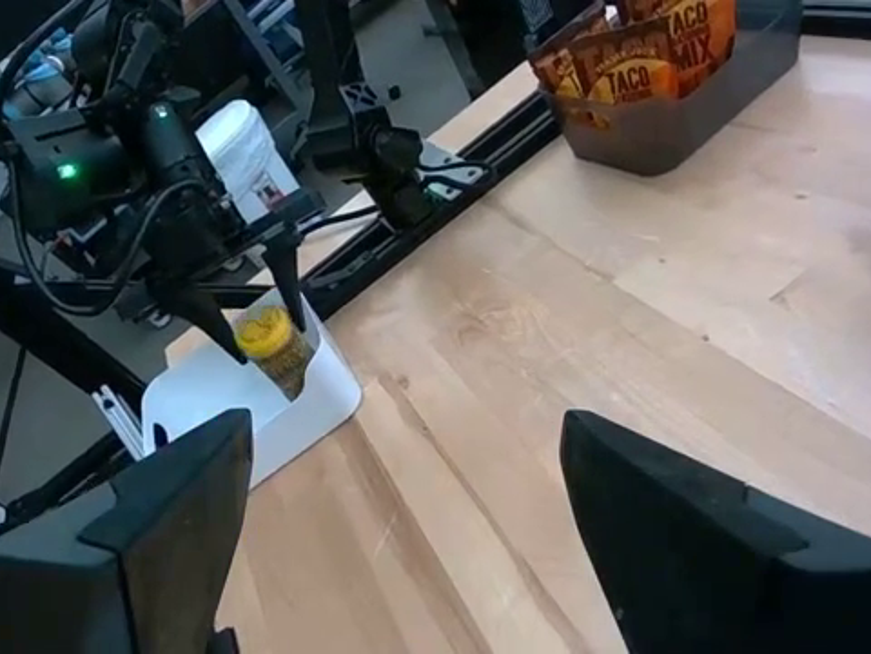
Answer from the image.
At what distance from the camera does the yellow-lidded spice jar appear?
It's 467 mm away.
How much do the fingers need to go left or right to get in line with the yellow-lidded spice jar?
75 mm to the left.
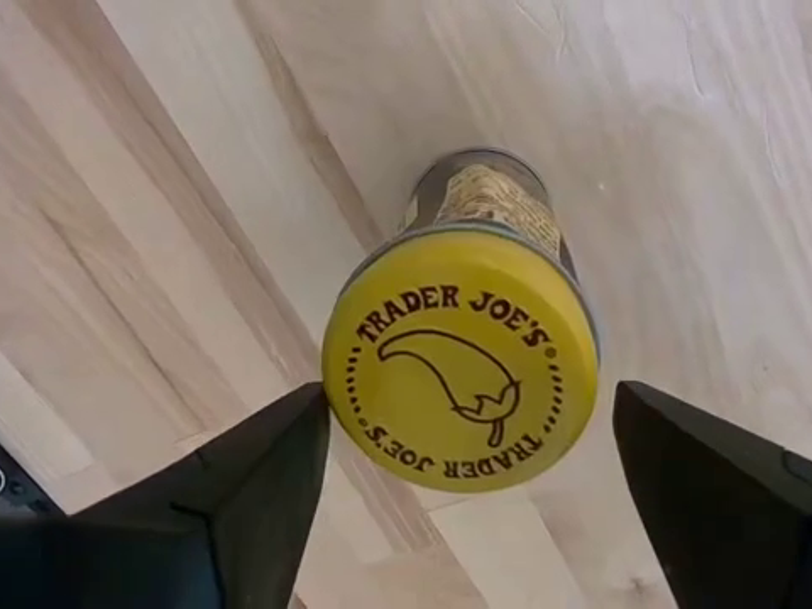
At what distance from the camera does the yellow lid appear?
It's 91 mm away.
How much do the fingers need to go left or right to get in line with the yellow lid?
4 mm to the left.
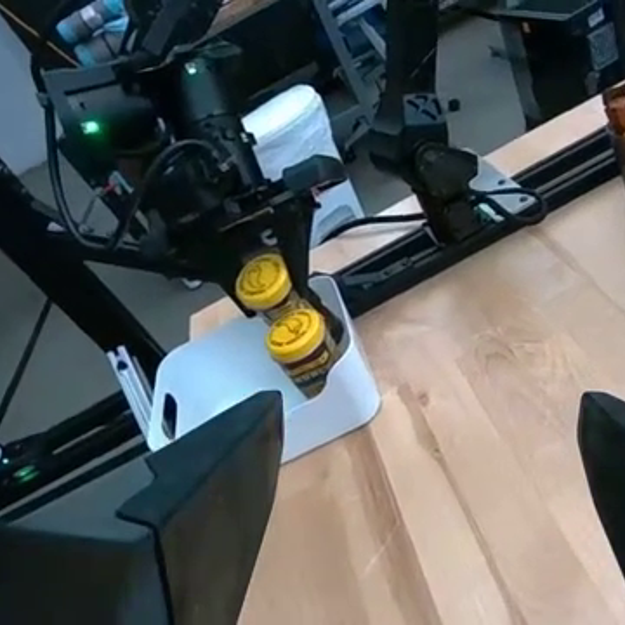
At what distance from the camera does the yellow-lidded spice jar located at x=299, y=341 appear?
It's 445 mm away.
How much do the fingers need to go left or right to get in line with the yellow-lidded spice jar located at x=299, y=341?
72 mm to the left.
